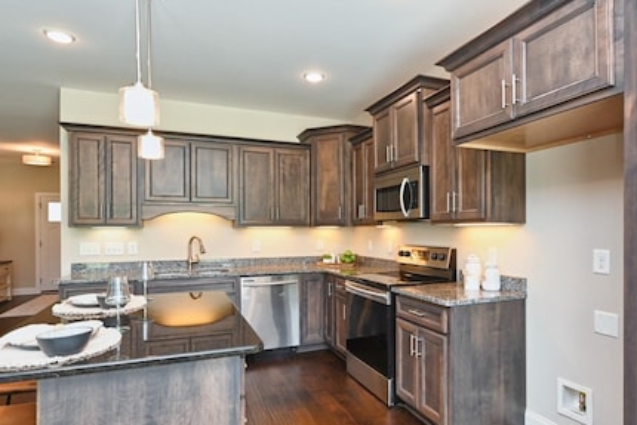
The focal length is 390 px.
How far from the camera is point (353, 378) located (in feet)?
11.1

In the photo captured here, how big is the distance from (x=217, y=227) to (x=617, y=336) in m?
3.67

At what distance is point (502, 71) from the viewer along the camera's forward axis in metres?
1.84

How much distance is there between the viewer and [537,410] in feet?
7.95

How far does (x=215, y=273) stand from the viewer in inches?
153

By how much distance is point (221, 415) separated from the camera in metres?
1.41

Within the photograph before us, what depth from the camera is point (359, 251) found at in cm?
474

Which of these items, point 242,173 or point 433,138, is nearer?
point 433,138

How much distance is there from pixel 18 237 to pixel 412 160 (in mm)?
8534

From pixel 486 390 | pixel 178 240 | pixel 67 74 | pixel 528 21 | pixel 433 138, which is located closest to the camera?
pixel 528 21

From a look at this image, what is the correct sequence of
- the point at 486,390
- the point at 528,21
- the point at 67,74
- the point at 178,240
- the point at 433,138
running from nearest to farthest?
1. the point at 528,21
2. the point at 486,390
3. the point at 433,138
4. the point at 67,74
5. the point at 178,240

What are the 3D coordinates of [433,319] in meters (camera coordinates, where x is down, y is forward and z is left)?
(0.69, 2.44, -0.74)

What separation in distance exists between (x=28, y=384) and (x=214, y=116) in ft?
10.2

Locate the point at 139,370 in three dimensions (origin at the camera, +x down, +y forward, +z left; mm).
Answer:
(557, 1358, 621)

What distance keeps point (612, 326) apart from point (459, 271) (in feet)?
3.87

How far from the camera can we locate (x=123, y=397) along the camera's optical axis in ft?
4.40

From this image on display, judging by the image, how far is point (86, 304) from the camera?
6.63ft

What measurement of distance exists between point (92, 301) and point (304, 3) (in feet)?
6.72

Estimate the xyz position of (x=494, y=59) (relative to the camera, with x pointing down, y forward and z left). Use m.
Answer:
(-0.74, 1.89, -0.86)

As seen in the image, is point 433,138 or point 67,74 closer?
point 433,138

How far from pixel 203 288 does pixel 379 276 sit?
168 centimetres

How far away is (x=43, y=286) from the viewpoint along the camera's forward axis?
827cm

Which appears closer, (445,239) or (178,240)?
(445,239)
